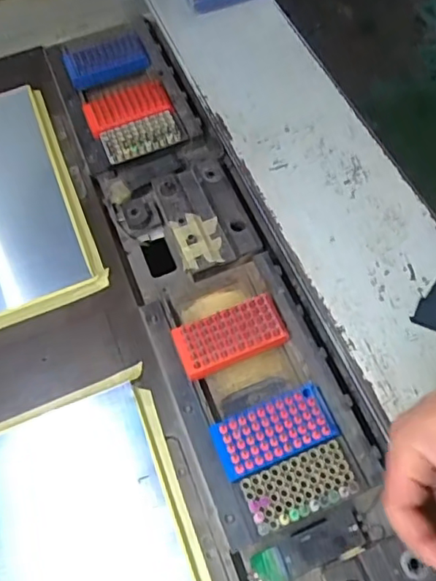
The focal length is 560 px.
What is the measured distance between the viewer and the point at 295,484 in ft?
1.728

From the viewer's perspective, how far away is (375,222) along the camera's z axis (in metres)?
0.604

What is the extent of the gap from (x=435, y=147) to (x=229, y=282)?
1.265 m

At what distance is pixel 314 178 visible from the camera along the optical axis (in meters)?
0.632

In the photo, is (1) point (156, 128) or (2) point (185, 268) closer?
(2) point (185, 268)

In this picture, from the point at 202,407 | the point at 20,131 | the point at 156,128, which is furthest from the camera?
the point at 20,131

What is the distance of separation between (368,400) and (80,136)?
51.5cm

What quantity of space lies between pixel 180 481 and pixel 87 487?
0.290ft

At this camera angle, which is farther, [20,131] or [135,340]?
[20,131]

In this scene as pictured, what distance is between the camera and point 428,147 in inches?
65.80

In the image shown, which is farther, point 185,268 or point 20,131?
point 20,131

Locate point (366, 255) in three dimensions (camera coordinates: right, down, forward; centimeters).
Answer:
(15.6, -3.8, 58.7)

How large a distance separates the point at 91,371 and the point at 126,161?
0.290 metres

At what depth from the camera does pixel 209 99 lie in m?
0.701

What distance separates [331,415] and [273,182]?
263 millimetres

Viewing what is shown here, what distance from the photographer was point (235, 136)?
672 millimetres

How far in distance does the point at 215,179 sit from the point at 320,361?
269 millimetres

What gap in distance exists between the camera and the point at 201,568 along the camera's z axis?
507mm

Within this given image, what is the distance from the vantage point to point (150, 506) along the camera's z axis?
53.7 cm

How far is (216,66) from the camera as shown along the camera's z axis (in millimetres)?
723

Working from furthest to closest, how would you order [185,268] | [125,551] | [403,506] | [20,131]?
1. [20,131]
2. [185,268]
3. [125,551]
4. [403,506]

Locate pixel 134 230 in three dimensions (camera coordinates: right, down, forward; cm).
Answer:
(-10.3, -7.5, 69.2)

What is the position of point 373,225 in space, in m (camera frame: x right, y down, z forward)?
(0.169, -0.071, 0.602)
